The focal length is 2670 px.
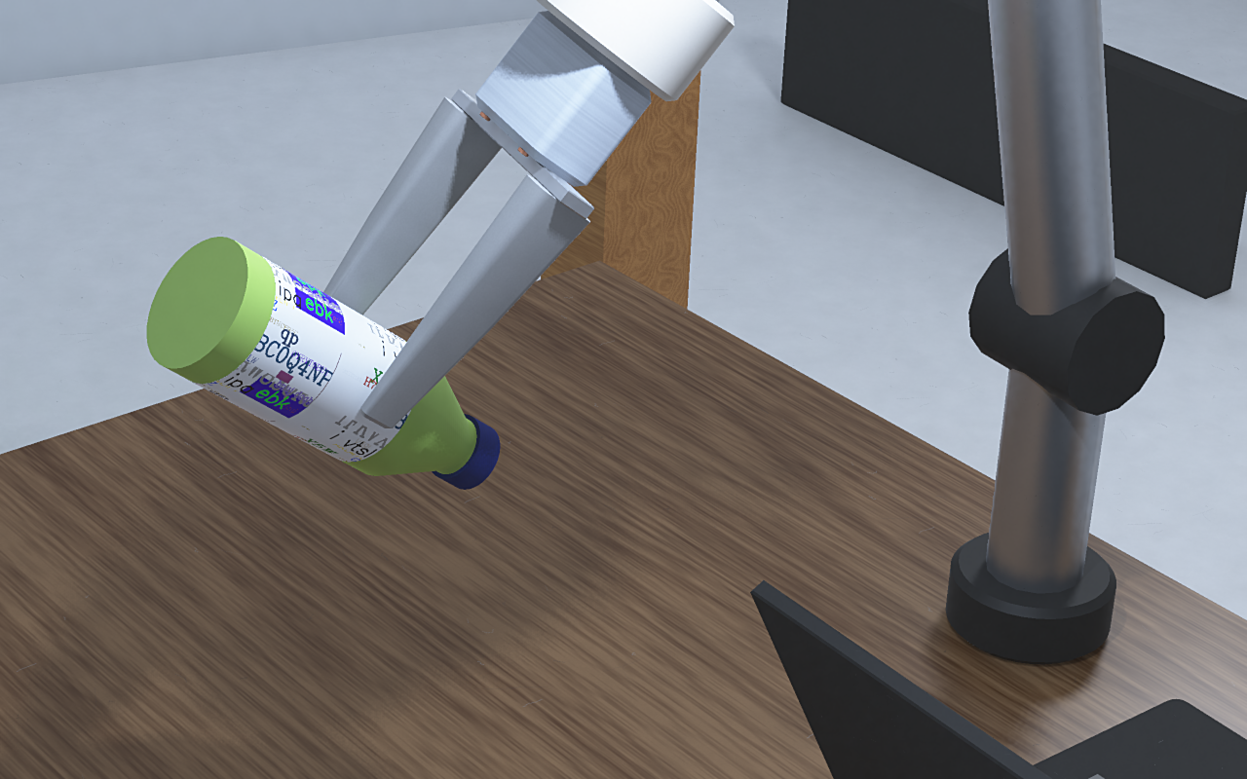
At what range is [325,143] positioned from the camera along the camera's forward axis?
414.6 cm

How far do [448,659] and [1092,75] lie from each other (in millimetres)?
445

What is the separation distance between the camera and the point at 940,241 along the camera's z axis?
12.858ft

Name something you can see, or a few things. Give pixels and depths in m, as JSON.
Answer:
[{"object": "bottle", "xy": [305, 365], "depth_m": 1.051}]

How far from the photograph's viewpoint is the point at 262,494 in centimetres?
153.2

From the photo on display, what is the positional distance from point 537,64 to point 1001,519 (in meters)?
0.447

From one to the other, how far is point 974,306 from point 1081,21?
0.607 feet

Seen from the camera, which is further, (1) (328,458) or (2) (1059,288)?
(1) (328,458)

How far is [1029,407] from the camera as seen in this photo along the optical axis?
1361mm

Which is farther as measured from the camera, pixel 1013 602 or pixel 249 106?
pixel 249 106

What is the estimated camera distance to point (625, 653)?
4.602ft

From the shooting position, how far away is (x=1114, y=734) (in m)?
1.335

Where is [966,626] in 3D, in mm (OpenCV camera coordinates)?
(182, 126, 1416)

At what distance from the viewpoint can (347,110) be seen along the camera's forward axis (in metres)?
4.266

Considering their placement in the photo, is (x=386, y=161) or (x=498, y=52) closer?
(x=386, y=161)

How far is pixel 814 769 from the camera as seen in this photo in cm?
131.9

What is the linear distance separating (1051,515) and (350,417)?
0.456m

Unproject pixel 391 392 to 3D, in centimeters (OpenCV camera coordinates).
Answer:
(-9.3, 0.1, 106.9)
